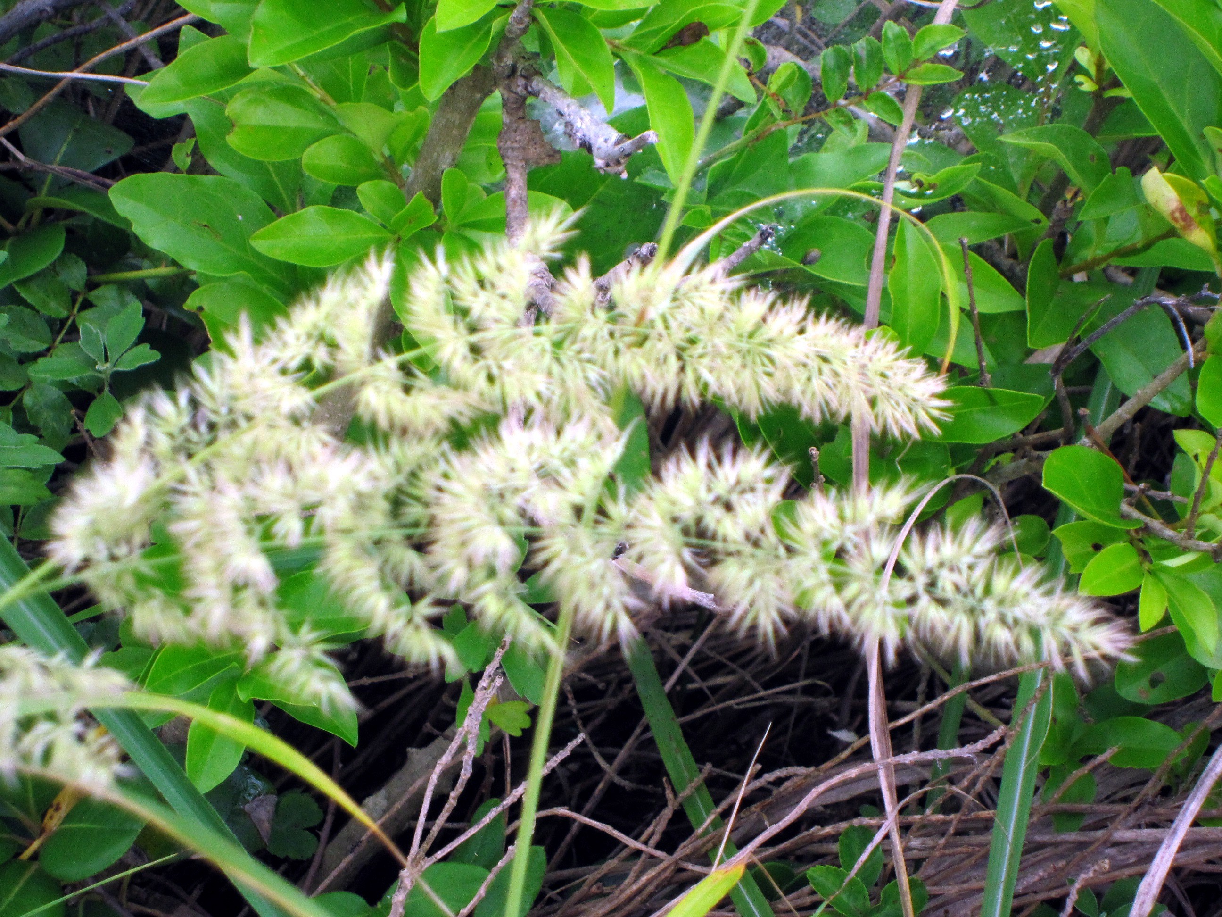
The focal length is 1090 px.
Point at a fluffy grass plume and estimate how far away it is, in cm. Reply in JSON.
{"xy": [534, 473], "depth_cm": 23.6}
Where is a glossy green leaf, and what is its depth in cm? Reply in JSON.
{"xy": [199, 223], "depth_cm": 31.9}
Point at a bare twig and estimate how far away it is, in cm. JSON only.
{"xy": [975, 317], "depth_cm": 31.5}
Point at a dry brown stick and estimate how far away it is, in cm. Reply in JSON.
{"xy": [1149, 391], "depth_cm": 31.4}
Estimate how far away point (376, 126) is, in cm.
30.1
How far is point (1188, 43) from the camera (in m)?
0.303
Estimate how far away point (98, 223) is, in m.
0.396
